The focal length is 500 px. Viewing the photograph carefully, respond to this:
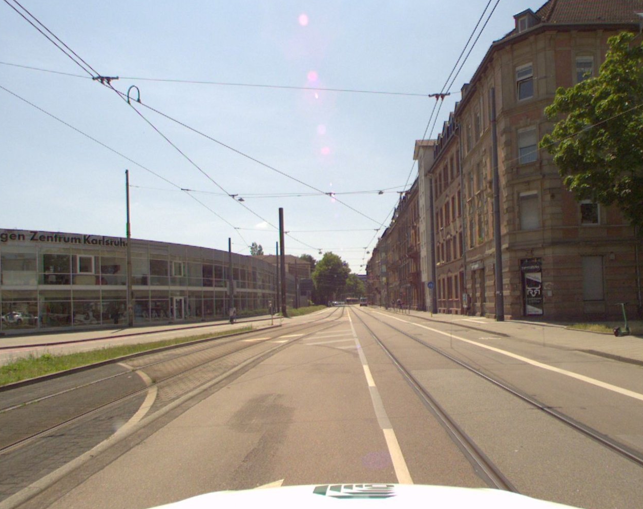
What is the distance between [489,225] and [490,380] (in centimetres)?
2389

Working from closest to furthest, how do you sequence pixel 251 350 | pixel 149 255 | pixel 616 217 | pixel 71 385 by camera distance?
pixel 71 385
pixel 251 350
pixel 616 217
pixel 149 255

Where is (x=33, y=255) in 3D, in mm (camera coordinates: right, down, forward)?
(-21444, 218, 38564)

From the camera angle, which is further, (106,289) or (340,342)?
(106,289)

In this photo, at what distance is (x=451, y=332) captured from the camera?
22.2m

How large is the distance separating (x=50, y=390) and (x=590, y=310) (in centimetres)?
2502

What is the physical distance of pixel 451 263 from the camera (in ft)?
141

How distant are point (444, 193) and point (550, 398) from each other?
39.9 metres

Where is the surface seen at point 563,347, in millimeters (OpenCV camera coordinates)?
(7135, 2679, 14027)

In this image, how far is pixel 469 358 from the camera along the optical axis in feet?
40.6

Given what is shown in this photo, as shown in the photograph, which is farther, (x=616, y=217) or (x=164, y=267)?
(x=164, y=267)

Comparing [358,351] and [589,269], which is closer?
[358,351]

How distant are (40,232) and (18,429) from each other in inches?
1377

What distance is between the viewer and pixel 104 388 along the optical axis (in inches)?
368

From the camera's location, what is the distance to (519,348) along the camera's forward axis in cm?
1435

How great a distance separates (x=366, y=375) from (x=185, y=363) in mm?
5440

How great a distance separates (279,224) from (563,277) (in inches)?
1527

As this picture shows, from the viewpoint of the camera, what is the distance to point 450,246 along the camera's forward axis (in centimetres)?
4303

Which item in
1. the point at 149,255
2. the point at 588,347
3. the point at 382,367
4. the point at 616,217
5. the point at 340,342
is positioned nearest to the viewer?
the point at 382,367

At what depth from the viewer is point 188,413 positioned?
683 cm

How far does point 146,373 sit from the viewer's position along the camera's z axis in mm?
11428

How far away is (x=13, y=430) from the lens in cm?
632

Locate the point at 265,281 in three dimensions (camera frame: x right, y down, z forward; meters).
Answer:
(-7.30, 3.76, 66.69)
